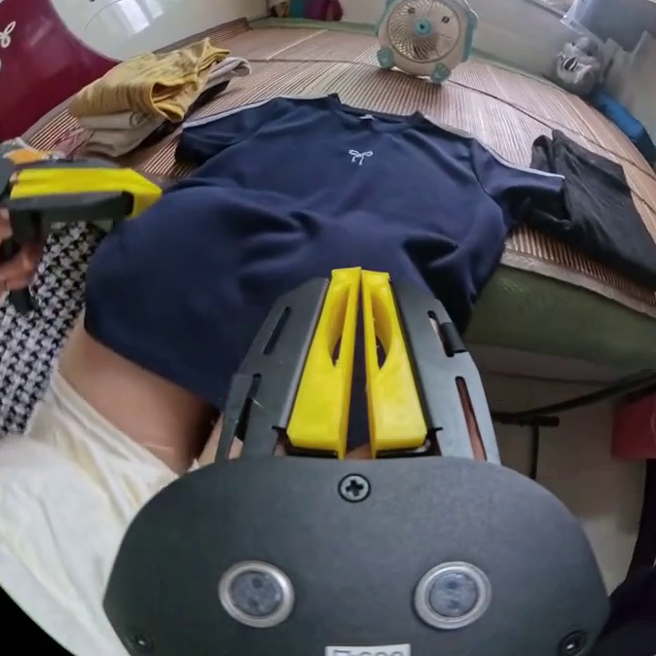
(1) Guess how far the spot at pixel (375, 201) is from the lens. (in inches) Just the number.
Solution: 14.6
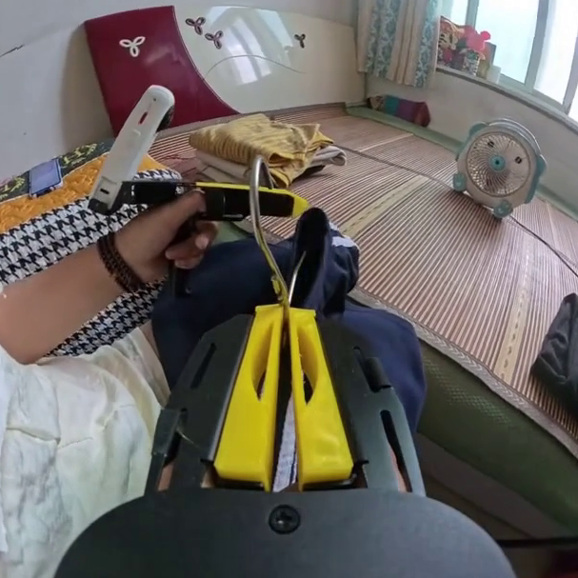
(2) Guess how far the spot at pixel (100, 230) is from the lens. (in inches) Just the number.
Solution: 20.3
